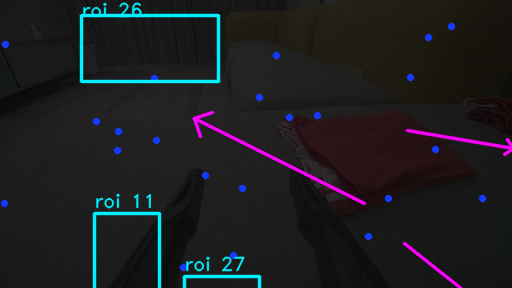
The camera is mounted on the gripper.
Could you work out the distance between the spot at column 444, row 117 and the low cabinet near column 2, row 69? about 2.60 m
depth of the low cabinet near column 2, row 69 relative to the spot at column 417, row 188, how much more about 1.23 m
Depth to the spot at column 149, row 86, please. about 2.26 m
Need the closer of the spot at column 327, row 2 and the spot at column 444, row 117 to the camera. the spot at column 444, row 117
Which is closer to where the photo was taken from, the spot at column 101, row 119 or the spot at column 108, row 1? the spot at column 101, row 119
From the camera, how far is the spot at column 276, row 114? about 0.50 m
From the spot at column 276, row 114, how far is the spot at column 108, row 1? about 4.00 m
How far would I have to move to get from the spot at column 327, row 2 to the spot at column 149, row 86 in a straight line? about 1.94 m
